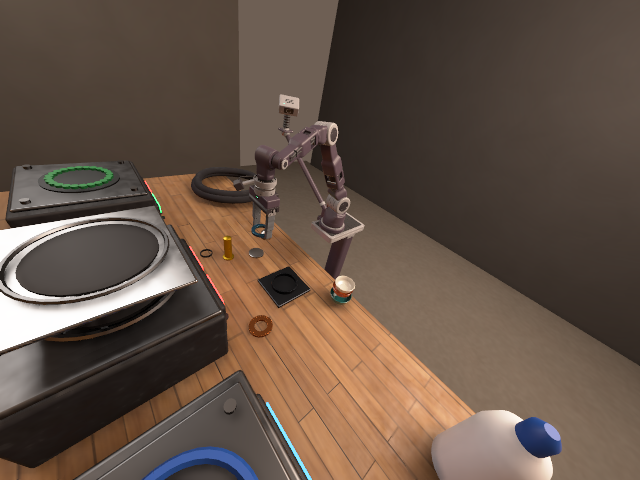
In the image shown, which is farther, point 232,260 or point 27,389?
point 232,260

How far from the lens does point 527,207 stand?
7.820 ft

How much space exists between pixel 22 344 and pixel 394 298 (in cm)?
220.1

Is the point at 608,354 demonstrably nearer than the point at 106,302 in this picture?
No

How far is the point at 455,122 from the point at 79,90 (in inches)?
143.33

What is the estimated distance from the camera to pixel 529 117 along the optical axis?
218.9cm

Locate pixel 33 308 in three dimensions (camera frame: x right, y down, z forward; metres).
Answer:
(-0.562, 0.134, 0.445)

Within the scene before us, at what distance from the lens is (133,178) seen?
3.605ft

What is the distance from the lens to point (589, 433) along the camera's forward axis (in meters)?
1.547

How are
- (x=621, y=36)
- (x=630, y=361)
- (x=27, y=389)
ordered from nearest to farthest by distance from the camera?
(x=27, y=389) < (x=621, y=36) < (x=630, y=361)

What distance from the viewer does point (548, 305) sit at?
2.483 meters

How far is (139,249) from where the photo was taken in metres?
0.601

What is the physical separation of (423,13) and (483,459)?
3777mm

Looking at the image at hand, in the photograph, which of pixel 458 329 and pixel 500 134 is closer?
pixel 458 329

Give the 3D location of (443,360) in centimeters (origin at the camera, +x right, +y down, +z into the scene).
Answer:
(96.0, 93.6, 176.4)

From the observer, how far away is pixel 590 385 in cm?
184.6

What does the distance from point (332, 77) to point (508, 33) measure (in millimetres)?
2323

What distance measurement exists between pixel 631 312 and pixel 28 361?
3.804 metres

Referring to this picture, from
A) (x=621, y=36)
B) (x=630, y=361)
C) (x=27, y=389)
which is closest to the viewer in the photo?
(x=27, y=389)

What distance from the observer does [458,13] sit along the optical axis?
7.726ft

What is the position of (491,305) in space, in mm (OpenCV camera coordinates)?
(1792, 684, 2372)

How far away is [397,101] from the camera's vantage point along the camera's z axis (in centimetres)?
305.1

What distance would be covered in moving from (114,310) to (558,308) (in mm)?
3612
